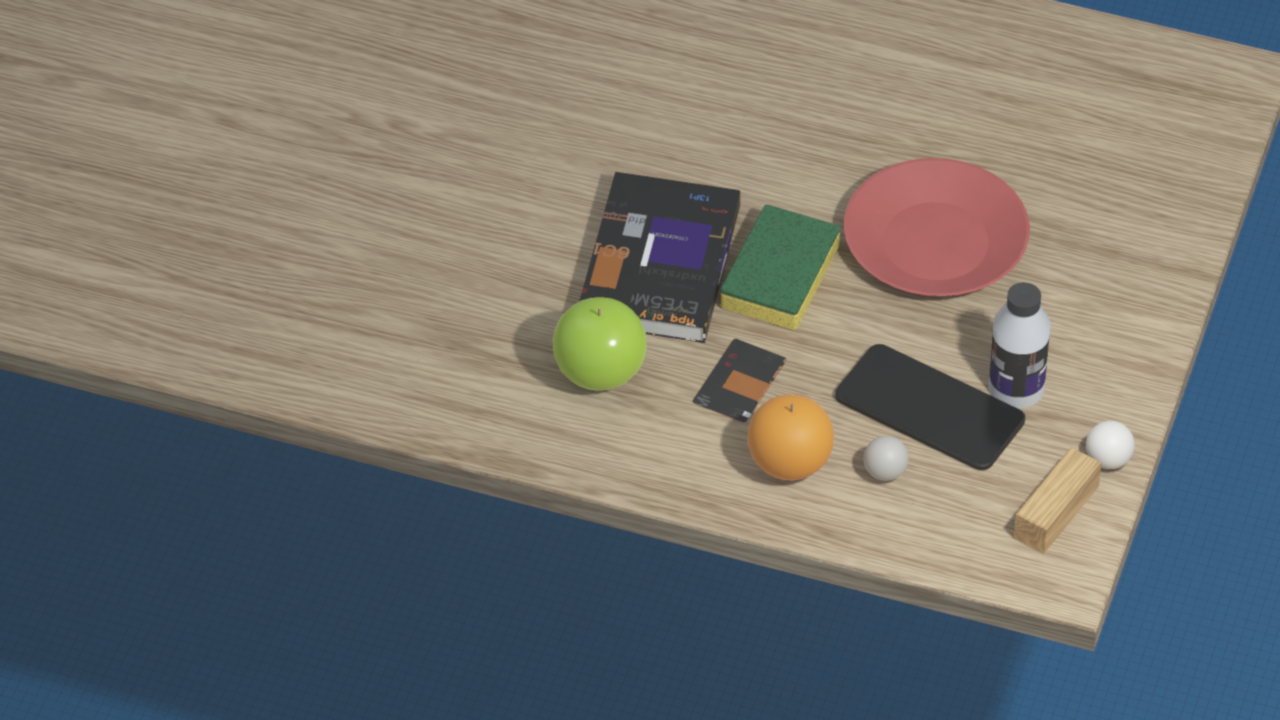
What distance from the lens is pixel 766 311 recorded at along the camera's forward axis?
487.2 centimetres

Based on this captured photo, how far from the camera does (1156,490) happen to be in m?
5.58

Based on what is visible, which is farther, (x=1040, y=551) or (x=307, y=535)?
(x=307, y=535)

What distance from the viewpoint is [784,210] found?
4.94 metres

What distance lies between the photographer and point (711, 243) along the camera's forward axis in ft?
16.14

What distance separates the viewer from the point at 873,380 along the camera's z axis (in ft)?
15.84

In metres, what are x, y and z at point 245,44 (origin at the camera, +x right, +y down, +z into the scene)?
(-0.374, -0.299, 5.113)

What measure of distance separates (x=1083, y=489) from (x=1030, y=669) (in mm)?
730

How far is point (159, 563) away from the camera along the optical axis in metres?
5.51

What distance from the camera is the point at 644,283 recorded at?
488.7 centimetres

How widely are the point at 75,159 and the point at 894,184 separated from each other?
0.76 metres

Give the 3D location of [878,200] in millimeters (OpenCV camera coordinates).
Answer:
(220, -147, 4964)

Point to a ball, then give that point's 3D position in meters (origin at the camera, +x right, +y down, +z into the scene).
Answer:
(1110, 444), at (0.414, 0.074, 4.742)

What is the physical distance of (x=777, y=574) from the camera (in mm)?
5505

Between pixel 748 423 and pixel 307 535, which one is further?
pixel 307 535

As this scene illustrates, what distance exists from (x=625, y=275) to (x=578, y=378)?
142 mm

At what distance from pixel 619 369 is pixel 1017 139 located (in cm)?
49.5
